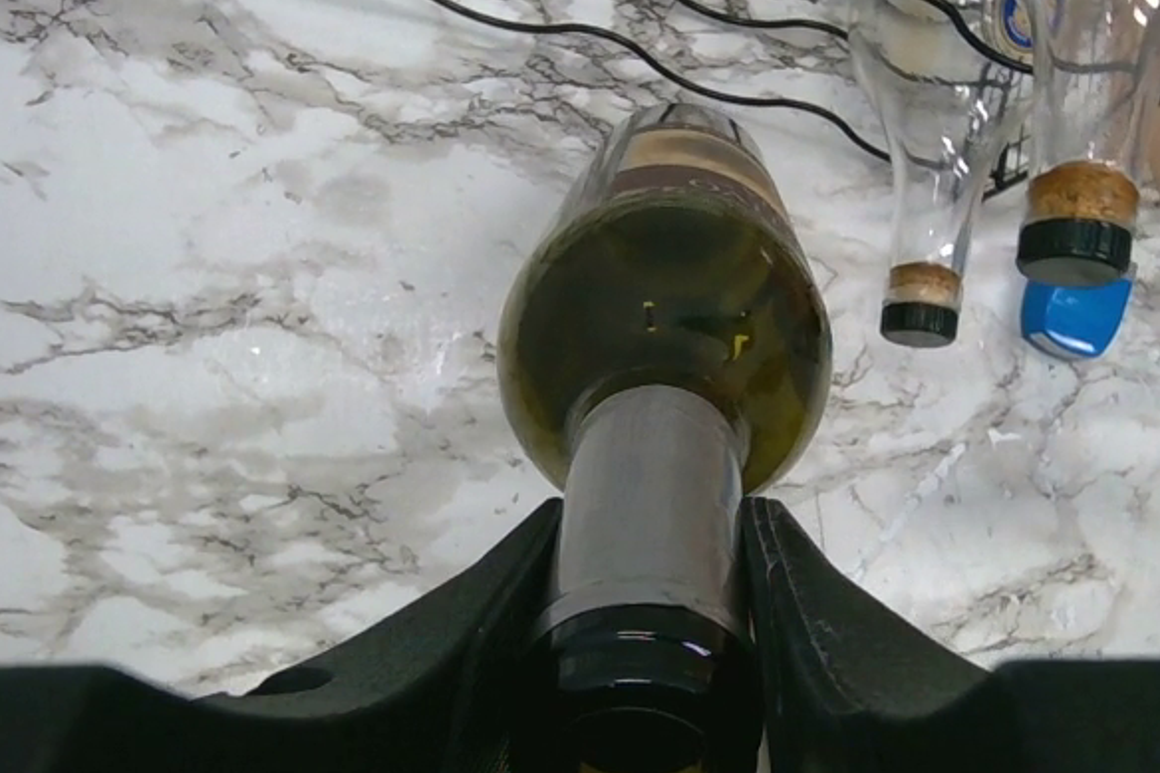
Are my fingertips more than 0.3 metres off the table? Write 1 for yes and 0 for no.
0.
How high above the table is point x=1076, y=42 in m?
0.160
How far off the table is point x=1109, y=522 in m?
0.000
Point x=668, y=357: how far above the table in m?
0.202
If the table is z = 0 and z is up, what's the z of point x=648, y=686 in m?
0.258
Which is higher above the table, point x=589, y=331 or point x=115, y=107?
point x=589, y=331
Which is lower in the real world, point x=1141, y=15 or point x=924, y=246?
point x=924, y=246
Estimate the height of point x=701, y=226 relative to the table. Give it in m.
0.192
